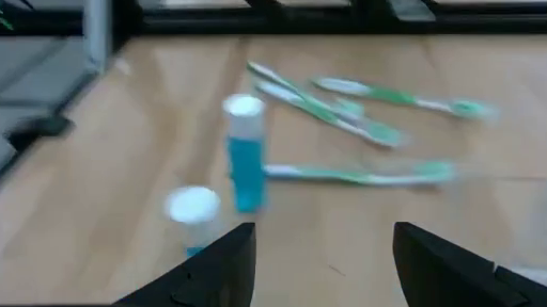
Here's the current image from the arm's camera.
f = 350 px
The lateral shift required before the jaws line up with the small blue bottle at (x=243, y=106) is 1.6 in to the left.
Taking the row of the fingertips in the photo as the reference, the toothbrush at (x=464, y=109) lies above it.
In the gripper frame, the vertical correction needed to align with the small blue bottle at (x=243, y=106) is 0.8 in up.
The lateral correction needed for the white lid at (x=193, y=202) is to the left.
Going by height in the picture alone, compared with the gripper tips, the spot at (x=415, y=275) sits lower.
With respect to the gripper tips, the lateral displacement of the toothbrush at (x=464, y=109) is 6.3 in to the right.
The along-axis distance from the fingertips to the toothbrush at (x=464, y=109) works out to 9.9 in.
